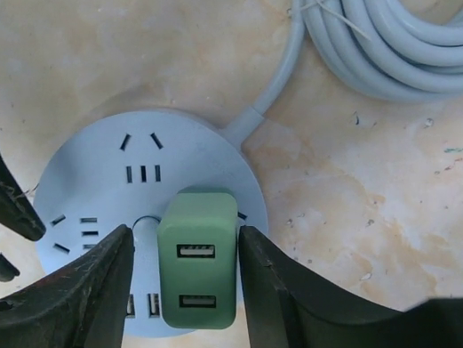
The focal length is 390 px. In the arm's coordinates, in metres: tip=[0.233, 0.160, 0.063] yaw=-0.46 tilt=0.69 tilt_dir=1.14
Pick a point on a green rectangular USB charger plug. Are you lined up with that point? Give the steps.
Green rectangular USB charger plug: pixel (199, 271)
Going straight down, the gripper lands at: (188, 231)
Error right in the image: about 0.004 m
Error up in the image: about -0.007 m
Image right, in the arm's axes = (cos(yaw), sin(yaw)) = (cos(-0.46), sin(-0.46)) = (0.896, -0.444)
Image up, in the arm's axes = (-sin(yaw), cos(yaw)) = (0.444, 0.896)
Move = error right * image right + error up * image up = 0.004 * (0.896, -0.444) + (-0.007) * (0.444, 0.896) = (0.000, -0.008) m
New position = tip + move = (0.233, 0.160) + (0.000, -0.008) = (0.233, 0.152) m
Distance to move = sqrt(0.000^2 + (-0.008)^2) = 0.008 m
Lined up (within 0.02 m)? 0.008 < 0.02, so yes
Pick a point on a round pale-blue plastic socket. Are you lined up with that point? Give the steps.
Round pale-blue plastic socket: pixel (88, 167)
Going straight down, the gripper lands at: (188, 231)
Error right in the image: about -0.044 m
Error up in the image: about 0.022 m
Image right, in the arm's axes = (cos(yaw), sin(yaw)) = (cos(-0.46), sin(-0.46)) = (0.896, -0.444)
Image up, in the arm's axes = (-sin(yaw), cos(yaw)) = (0.444, 0.896)
Move = error right * image right + error up * image up = -0.044 * (0.896, -0.444) + 0.022 * (0.444, 0.896) = (-0.030, 0.039) m
New position = tip + move = (0.233, 0.160) + (-0.030, 0.039) = (0.203, 0.199) m
Distance to move = sqrt((-0.030)^2 + 0.039^2) = 0.049 m
Lined up (within 0.02 m)? 0.049 >= 0.02, so no
